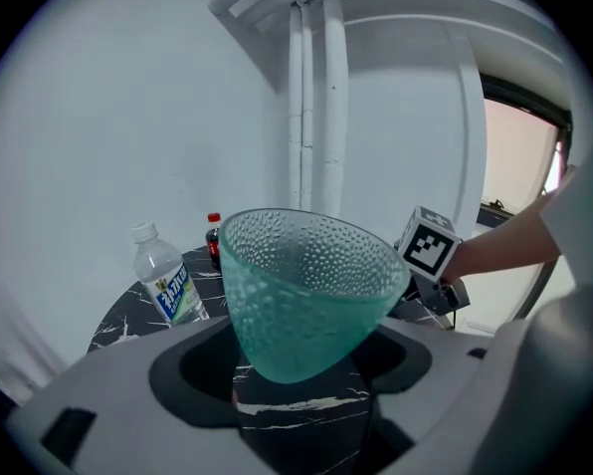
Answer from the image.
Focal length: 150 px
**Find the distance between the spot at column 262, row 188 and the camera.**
35.3 inches.

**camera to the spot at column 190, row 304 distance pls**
7.0 inches.

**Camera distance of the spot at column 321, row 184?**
23.8 inches.

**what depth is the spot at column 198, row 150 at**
21.3 inches.

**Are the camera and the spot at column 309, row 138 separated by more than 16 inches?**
Yep.

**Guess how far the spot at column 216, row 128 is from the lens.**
22.5 inches.

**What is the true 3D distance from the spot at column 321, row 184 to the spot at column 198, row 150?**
22.3 inches.

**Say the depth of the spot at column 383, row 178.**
24.9 inches.

